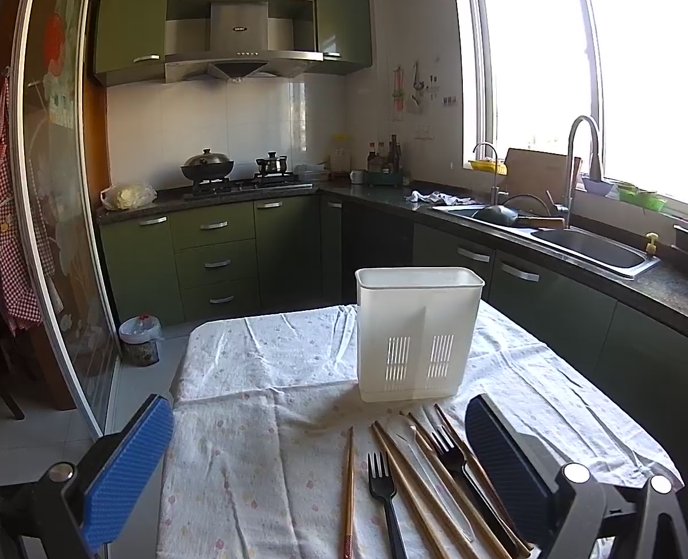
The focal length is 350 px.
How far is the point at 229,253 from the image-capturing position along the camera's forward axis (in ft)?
6.26

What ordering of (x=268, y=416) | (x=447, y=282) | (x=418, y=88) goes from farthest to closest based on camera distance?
1. (x=418, y=88)
2. (x=447, y=282)
3. (x=268, y=416)

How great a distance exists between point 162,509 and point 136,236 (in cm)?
171.1

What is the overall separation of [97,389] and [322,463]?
4.272 ft

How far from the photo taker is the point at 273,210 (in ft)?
6.37

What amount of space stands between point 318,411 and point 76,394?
1.02m

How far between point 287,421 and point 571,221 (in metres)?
1.31

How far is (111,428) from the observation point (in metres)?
1.15

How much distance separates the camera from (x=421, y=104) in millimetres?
1878

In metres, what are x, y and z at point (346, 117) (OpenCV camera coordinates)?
(0.031, -1.241, 2.512)

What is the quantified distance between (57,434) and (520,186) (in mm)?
2303

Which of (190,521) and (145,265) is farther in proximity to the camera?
(145,265)

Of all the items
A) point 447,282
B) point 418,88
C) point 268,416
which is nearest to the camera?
point 268,416

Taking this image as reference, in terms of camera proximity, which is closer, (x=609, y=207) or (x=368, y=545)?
(x=368, y=545)

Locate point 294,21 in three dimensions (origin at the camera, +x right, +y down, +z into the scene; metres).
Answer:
(-0.310, -1.869, 2.037)

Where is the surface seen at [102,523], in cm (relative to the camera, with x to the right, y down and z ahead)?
(-5.7, 5.8, 5.4)

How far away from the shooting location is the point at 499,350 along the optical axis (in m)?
0.53

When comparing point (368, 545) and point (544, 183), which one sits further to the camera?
point (544, 183)

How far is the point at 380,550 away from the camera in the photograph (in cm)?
23.4

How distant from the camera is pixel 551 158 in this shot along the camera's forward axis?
4.049 ft

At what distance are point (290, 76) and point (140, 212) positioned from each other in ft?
4.67

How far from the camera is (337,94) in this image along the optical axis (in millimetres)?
2442

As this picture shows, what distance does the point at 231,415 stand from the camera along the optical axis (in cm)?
39.6
